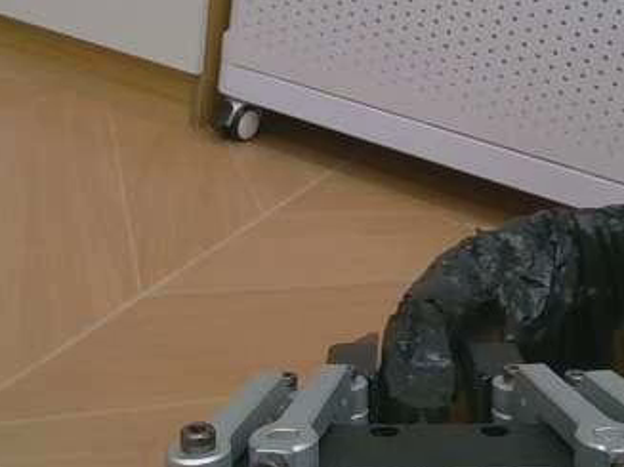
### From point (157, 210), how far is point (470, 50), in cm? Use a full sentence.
The distance from point (157, 210) to point (470, 50) is 38.0 centimetres.

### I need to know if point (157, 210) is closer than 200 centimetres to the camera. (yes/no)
yes

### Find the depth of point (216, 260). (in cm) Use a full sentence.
Point (216, 260) sits 74.2 centimetres from the camera.

